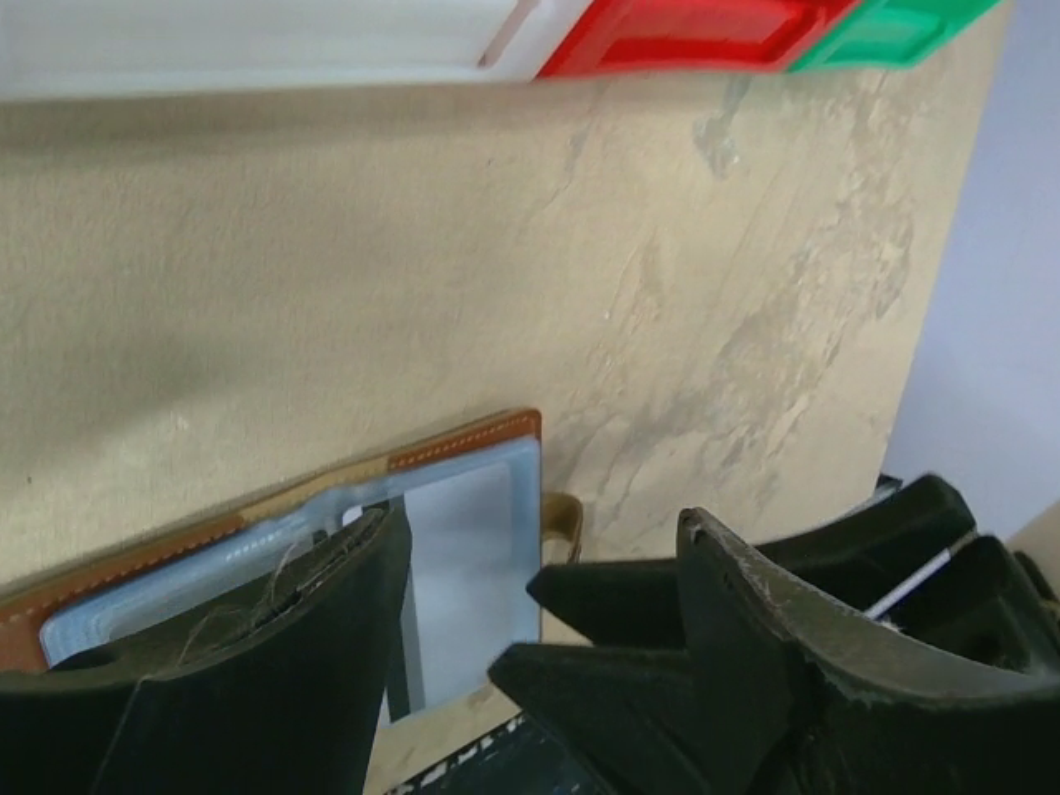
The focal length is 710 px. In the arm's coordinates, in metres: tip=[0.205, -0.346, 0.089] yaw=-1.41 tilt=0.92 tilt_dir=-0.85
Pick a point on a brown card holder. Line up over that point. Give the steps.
Brown card holder: at (2, 646)
Going straight down, the gripper lands at: (338, 421)
Error right in the picture ≈ -0.083 m
Error up in the picture ≈ -0.023 m
Picture right, in the arm's axes = (cos(yaw), sin(yaw)) = (cos(-1.41), sin(-1.41)) = (0.160, -0.987)
Picture up, in the arm's axes = (-sin(yaw), cos(yaw)) = (0.987, 0.160)
Move = error right · picture right + error up · picture up = -0.083 · (0.160, -0.987) + (-0.023) · (0.987, 0.160) = (-0.036, 0.078) m
Target = tip + move = (0.205, -0.346) + (-0.036, 0.078) = (0.169, -0.268) m
Distance to move = √((-0.036)² + 0.078²) = 0.086 m
Lined up already (within 0.02 m)? 0.086 ≥ 0.02, so no
